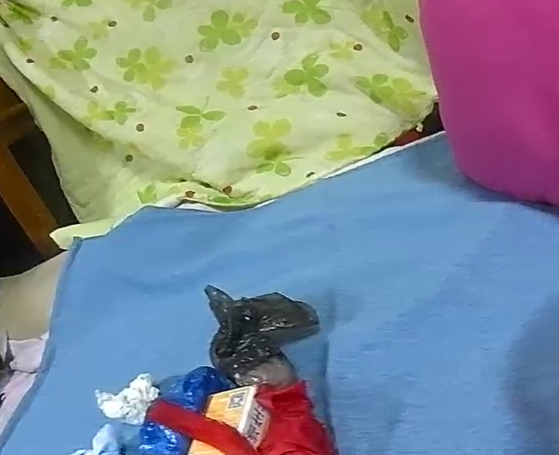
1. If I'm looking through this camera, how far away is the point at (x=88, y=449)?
0.444 m
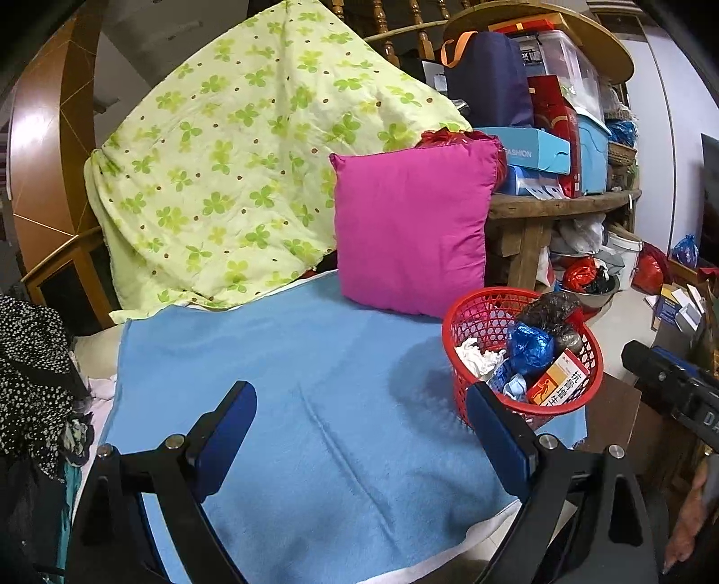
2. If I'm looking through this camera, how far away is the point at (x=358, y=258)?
0.596 m
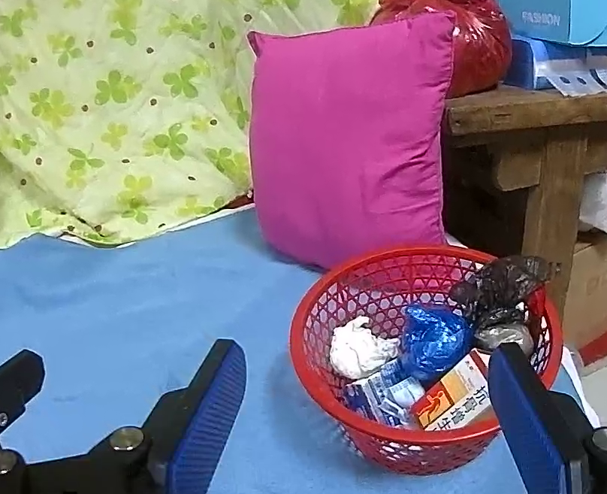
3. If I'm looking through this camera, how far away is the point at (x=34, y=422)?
0.520 m
